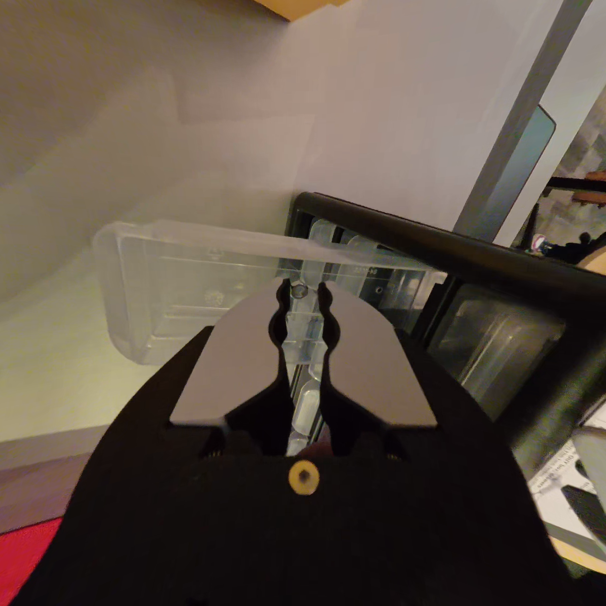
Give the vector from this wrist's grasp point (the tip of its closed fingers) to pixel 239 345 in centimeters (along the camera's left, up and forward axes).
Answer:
(2.1, -2.4, -5.9)

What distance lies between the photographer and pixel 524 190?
1.268 feet

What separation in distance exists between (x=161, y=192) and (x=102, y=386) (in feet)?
0.586

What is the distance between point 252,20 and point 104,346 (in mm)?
257

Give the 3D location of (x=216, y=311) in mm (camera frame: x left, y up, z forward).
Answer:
(49, -5, 145)

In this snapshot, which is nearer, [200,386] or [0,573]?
[200,386]

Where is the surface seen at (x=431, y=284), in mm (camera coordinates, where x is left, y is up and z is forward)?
(-63, 9, 124)

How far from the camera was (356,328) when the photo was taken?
93mm

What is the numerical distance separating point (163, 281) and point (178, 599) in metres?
0.129

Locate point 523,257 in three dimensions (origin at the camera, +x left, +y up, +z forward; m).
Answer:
(-0.076, 0.016, 0.088)

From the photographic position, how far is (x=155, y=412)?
0.064 metres

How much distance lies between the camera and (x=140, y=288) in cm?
11.3

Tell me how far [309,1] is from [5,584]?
0.503 m

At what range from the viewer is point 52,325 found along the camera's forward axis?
18.8 centimetres

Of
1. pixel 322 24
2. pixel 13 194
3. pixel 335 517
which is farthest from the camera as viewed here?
pixel 322 24

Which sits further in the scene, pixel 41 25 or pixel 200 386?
pixel 41 25

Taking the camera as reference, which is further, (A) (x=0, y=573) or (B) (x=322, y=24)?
(A) (x=0, y=573)

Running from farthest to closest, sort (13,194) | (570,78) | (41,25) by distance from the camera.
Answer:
(570,78), (13,194), (41,25)

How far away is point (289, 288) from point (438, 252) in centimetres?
7.1

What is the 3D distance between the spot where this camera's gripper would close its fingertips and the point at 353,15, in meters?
0.204

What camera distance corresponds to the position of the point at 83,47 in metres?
0.135

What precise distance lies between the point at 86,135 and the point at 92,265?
0.082 meters

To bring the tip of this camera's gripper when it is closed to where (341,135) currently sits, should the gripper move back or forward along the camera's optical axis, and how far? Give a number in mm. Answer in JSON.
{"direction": "forward", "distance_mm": 76}

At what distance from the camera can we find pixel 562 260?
171.9cm

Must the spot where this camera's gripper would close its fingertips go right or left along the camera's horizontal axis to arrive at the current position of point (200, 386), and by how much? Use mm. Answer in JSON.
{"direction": "left", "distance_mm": 29}

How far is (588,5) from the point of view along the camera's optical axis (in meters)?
0.276

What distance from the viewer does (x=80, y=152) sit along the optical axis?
0.501ft
